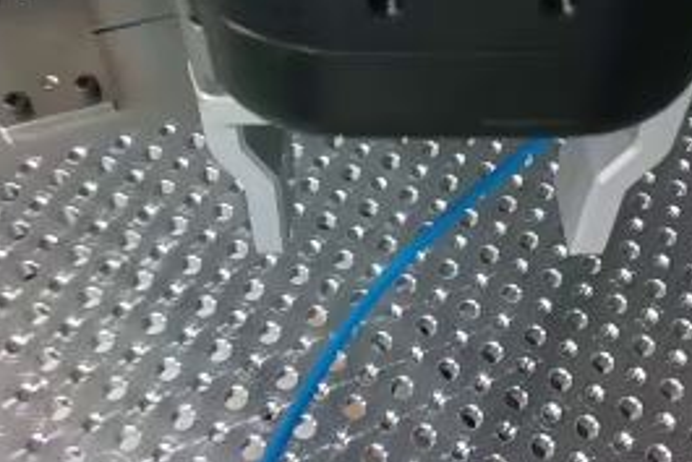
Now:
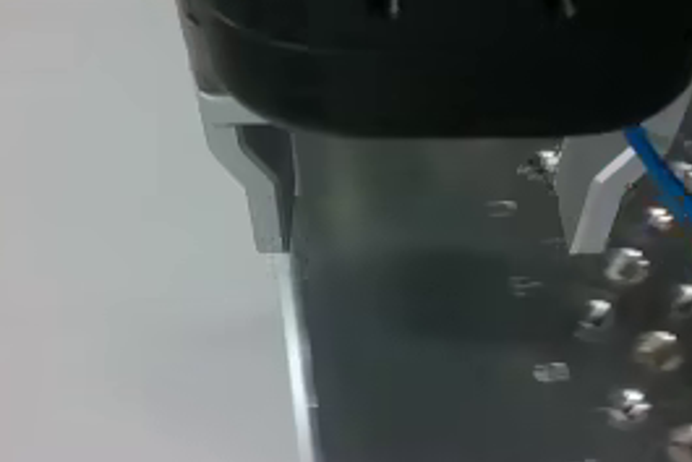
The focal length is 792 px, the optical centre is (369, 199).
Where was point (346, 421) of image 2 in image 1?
out of view
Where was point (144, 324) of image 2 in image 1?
out of view
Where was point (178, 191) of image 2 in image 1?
out of view
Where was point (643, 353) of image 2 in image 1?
out of view
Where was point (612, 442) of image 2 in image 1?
out of view
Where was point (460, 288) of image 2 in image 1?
out of view
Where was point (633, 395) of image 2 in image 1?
out of view
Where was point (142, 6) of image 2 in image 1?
out of view
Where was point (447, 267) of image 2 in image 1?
out of view
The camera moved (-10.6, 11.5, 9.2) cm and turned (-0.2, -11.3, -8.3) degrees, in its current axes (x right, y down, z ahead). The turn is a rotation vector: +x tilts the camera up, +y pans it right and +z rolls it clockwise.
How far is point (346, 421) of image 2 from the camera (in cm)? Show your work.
In image 1: out of view, so can't triangulate
Depth by eye: about 15.8 cm
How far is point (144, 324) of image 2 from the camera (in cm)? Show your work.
In image 1: out of view, so can't triangulate
Depth by eye: about 17.1 cm
